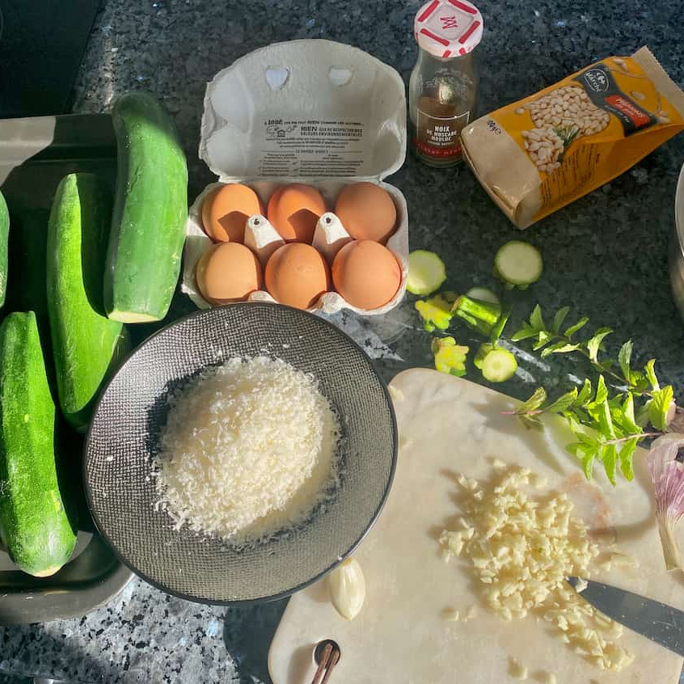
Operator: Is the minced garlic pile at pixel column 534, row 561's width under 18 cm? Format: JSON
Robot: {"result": true}
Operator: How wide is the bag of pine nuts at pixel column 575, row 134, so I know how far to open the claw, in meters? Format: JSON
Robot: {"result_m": 0.075}
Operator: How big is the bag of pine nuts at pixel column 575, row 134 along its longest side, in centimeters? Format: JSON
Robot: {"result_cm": 14.8}
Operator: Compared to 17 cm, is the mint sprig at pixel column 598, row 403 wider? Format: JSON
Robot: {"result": false}
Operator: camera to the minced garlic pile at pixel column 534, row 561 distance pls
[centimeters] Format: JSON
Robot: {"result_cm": 52.7}
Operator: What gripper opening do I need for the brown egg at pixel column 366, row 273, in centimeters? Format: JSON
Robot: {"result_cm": 4.6}
